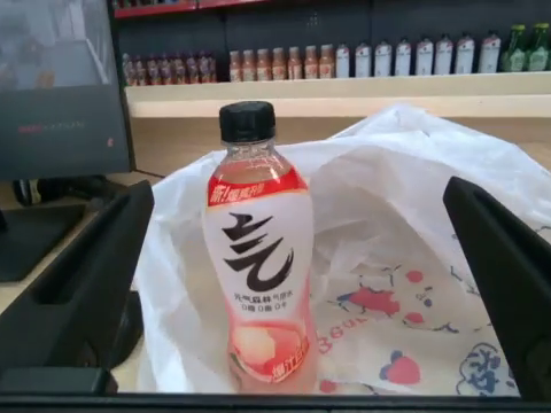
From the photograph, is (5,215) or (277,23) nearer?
(5,215)

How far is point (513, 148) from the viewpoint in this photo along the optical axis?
0.271 metres

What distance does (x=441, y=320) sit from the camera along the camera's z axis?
1.100 feet

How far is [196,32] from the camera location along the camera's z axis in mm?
1868

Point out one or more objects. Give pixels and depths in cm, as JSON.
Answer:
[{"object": "bottle", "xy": [257, 264], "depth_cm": 20.9}, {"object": "bag", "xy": [390, 240], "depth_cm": 41.5}]

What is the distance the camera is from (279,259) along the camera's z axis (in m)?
0.211

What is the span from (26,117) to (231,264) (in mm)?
371

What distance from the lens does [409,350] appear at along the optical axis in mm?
306

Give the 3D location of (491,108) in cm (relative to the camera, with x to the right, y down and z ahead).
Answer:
(19.3, -8.7, 33.3)

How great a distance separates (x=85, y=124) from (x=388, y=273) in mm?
382

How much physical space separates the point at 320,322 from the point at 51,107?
0.384 m

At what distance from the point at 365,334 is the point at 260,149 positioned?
0.202 meters

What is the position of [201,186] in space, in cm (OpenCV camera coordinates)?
(-6.2, -1.7, 31.5)

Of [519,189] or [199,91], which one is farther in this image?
[199,91]

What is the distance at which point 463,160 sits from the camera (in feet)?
0.874

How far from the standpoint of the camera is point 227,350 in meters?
0.262

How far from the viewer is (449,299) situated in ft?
1.153

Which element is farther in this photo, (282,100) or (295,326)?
(282,100)
